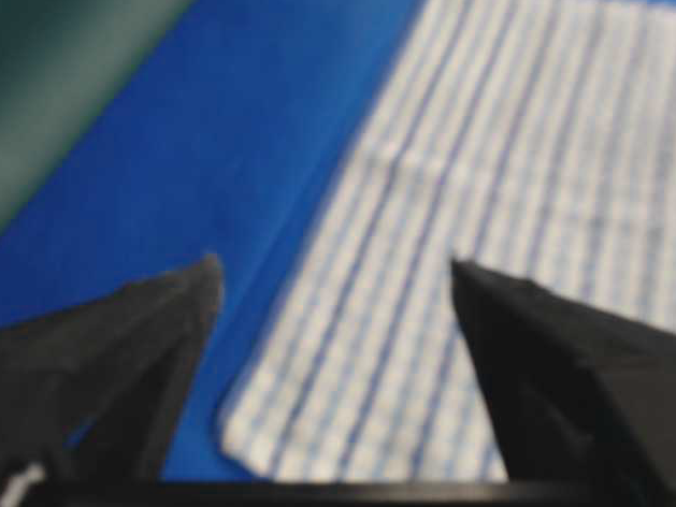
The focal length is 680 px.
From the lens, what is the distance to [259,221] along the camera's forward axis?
1.118ft

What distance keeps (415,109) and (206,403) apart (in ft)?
0.643

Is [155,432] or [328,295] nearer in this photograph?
[155,432]

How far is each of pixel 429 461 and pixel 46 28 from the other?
296 millimetres

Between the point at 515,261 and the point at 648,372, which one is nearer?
the point at 648,372

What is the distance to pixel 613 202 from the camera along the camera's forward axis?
13.09 inches

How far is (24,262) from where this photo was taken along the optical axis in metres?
0.323

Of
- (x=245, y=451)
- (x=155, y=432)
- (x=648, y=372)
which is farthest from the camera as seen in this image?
(x=245, y=451)

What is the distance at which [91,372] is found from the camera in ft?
0.325

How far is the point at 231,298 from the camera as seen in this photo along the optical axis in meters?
0.312

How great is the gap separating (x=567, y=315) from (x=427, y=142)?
0.843ft

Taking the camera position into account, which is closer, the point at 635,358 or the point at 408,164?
the point at 635,358

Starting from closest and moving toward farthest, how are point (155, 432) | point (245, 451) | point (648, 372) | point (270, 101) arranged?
point (648, 372), point (155, 432), point (245, 451), point (270, 101)

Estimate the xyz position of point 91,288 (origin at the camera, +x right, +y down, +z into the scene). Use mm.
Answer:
(-114, 16, 314)

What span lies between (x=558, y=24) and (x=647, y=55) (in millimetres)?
53

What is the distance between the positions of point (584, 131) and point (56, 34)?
28.6 centimetres

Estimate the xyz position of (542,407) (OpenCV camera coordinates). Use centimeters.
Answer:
(3.9, 2.9, 13.0)

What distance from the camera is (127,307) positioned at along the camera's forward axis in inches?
4.76

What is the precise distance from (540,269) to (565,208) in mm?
39

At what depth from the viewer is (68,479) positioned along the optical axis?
9.4 centimetres

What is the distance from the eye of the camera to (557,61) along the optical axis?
389mm

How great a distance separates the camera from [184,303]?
0.458ft

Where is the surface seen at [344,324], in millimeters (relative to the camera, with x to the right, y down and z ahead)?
(3, 32, 305)
